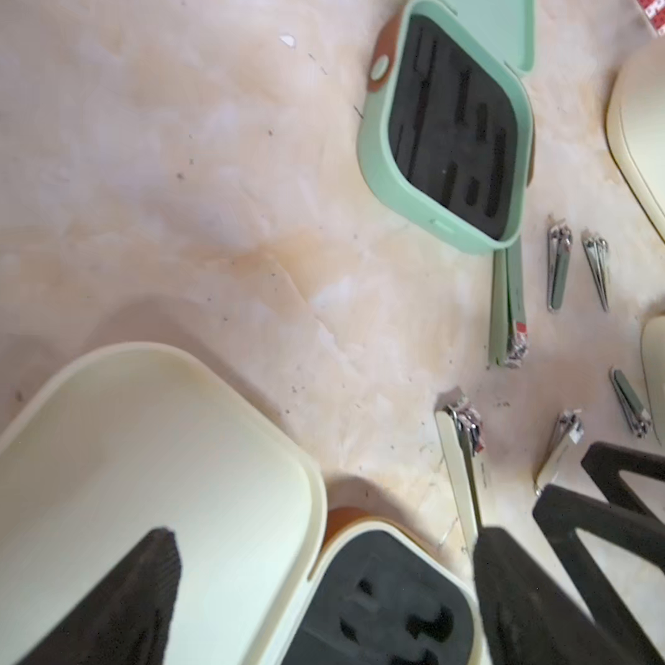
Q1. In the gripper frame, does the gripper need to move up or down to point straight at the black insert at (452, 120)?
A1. up

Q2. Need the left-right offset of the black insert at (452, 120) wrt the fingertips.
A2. right: 7.2 centimetres

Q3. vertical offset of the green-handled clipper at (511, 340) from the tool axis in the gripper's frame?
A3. down: 3.2 centimetres

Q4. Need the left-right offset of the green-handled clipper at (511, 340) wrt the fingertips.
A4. right: 10.8 centimetres

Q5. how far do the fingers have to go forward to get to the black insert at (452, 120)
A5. 18.7 centimetres

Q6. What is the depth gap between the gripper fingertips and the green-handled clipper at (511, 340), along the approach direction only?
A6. 14.3 centimetres

